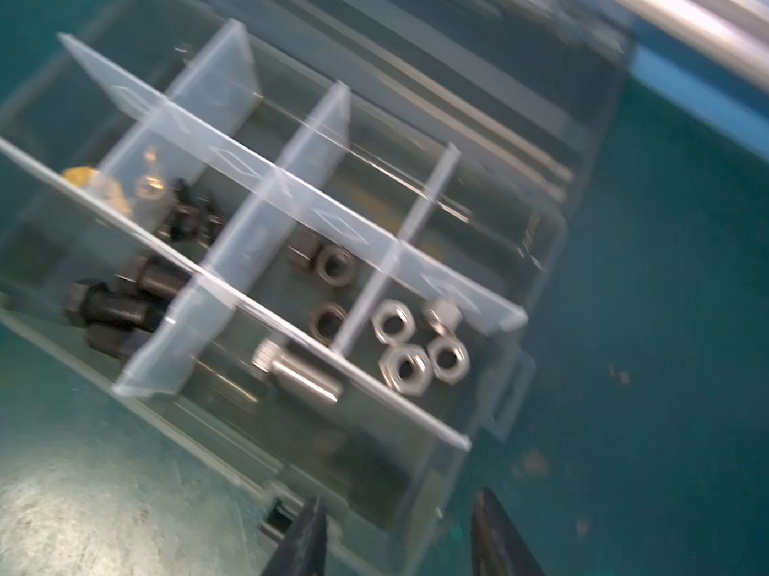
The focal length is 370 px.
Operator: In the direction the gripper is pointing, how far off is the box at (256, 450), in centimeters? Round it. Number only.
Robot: 10
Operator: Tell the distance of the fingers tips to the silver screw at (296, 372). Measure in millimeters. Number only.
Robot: 131
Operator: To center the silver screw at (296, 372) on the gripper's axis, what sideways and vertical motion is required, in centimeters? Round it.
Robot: 5 left / 3 down
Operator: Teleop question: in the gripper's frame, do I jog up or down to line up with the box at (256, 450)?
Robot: down
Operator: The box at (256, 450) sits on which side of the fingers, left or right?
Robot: left
